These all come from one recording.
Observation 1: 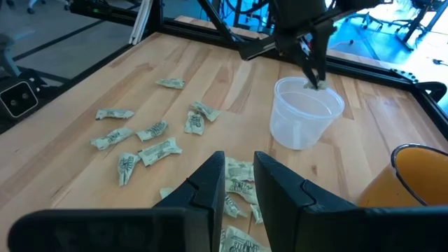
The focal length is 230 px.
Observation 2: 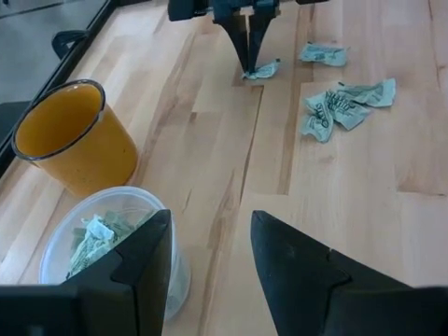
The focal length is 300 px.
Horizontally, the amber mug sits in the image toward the left.
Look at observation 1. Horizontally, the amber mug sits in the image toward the right.
